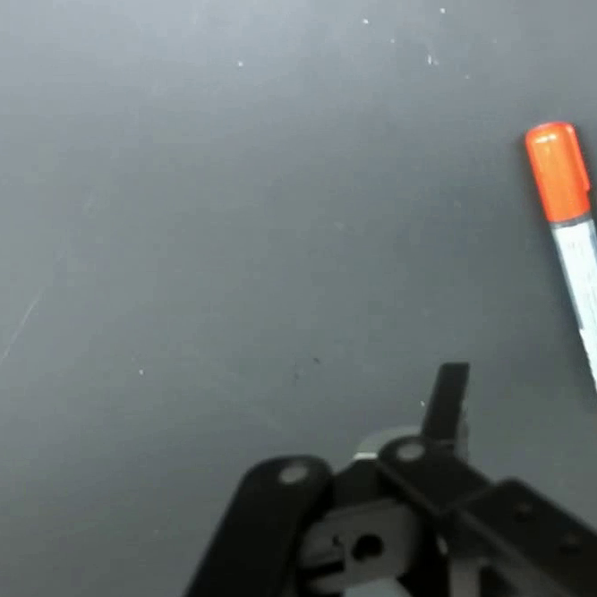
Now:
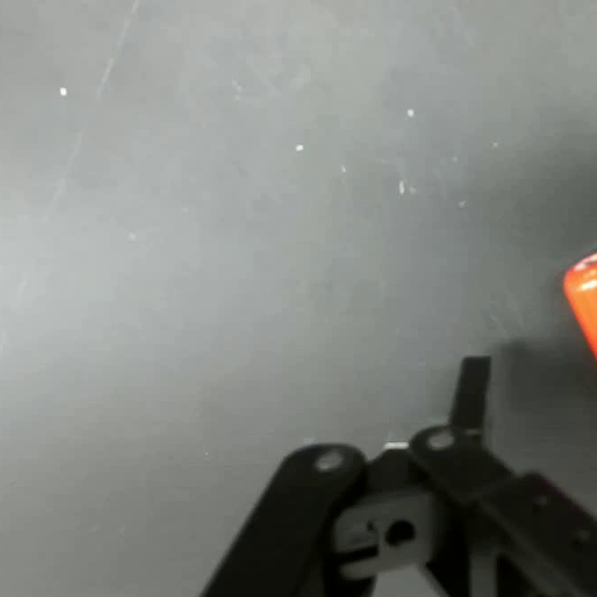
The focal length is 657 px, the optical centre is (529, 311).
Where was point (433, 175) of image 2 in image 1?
[452, 56]
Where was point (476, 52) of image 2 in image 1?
out of view
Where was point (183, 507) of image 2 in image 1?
[245, 262]
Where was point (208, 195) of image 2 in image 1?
[299, 44]
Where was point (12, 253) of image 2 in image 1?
[153, 62]
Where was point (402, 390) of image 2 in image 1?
[409, 199]
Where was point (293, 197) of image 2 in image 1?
[356, 55]
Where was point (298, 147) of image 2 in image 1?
[365, 21]
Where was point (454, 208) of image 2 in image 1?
[462, 80]
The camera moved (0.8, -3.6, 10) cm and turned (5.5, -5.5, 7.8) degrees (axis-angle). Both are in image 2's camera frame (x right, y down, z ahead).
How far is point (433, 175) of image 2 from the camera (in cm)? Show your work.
Match in image 1: (452, 56)
Lens distortion: small
With the camera's turn undone = (452, 56) rotated by (-5.5, 5.5, -7.8) degrees = (488, 136)
Disparity in x = 488 - 433 = 55 px
Pixels from centre = 488 - 529 = -41 px
Depth = (focal length * move right - pixels from centre * move ahead) / disparity = (657 * 0.8 - (-41) * 10) / 55 = (525.6 - (-410)) / 55 = 935.6 / 55 = 17.0 cm
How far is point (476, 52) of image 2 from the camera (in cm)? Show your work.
Match in image 1: out of view, so can't triangulate
Depth: about 15.6 cm
